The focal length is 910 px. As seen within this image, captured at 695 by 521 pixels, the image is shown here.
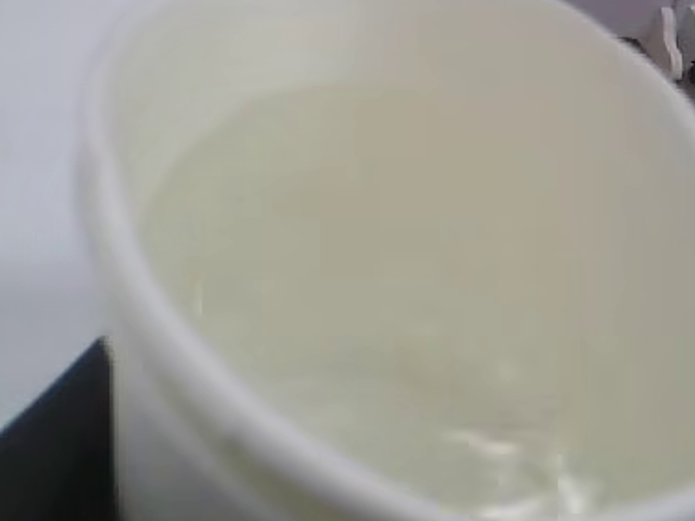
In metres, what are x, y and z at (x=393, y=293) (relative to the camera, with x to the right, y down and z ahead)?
(0.007, 0.005, 0.131)

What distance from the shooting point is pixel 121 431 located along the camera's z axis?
0.323 ft

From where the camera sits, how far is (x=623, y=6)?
190.0 cm

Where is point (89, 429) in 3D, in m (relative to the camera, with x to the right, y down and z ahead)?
(-0.026, 0.017, 0.094)

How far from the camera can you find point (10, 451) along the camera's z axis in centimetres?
8.9

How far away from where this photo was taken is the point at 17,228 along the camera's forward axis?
0.313m

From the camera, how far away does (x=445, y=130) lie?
123mm

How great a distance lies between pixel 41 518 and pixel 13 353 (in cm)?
20.8

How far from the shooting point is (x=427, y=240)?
0.422ft

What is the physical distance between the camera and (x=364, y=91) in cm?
12.2

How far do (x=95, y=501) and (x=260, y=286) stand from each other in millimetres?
43

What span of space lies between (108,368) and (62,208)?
23.3 cm

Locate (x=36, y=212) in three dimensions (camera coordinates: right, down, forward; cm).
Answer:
(-11.0, -1.7, 32.1)

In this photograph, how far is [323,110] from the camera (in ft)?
0.401

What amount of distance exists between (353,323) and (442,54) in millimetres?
40

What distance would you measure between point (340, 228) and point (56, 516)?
0.196 feet

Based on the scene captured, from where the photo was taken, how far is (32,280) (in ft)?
0.971
